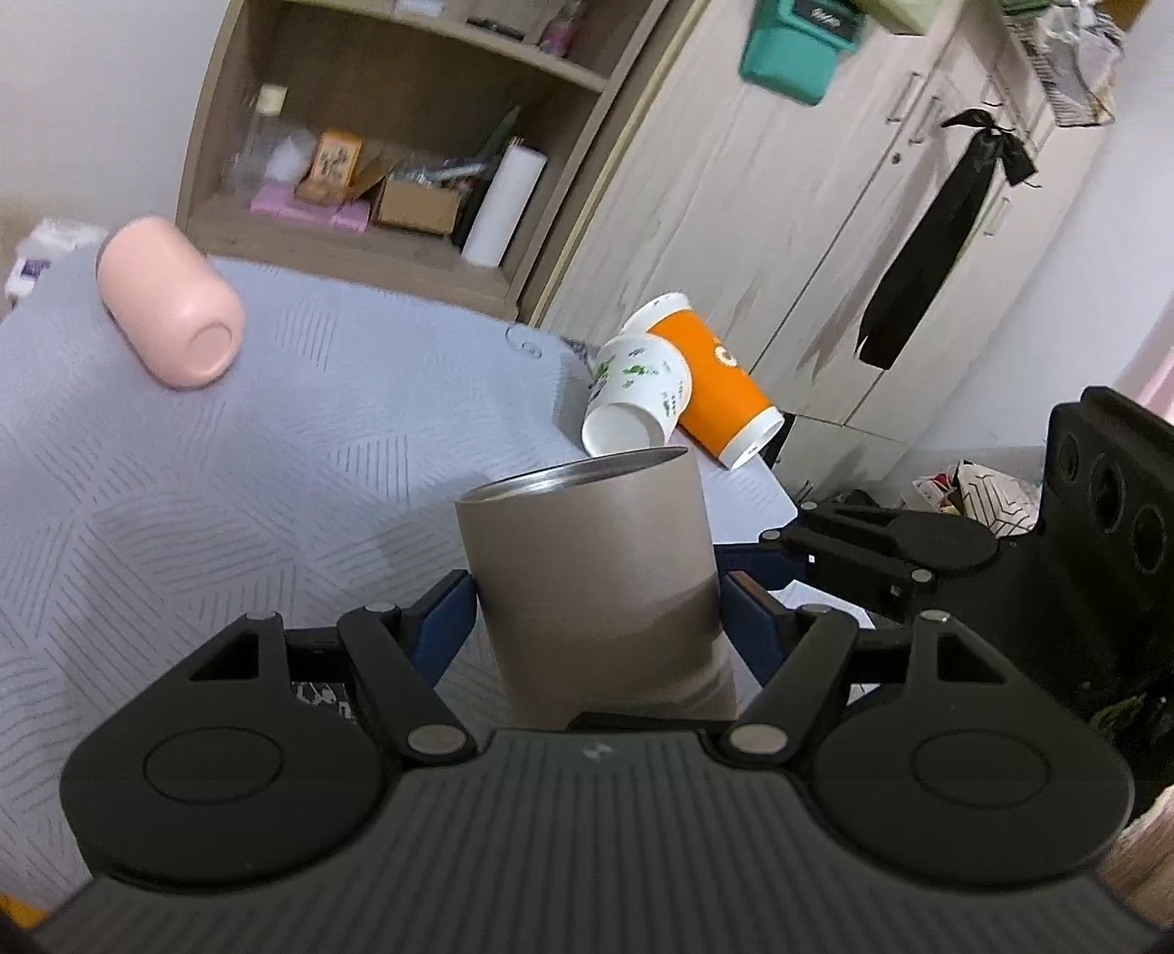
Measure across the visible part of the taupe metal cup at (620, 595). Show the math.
Actual size ≈ 6.4 cm
Endpoints: (486, 621), (718, 577)
Size in the image = sqrt((718 - 486)^2 + (621 - 577)^2) = 236 px
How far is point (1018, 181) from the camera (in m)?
0.60
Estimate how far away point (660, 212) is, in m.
0.66
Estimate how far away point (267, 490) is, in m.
0.21
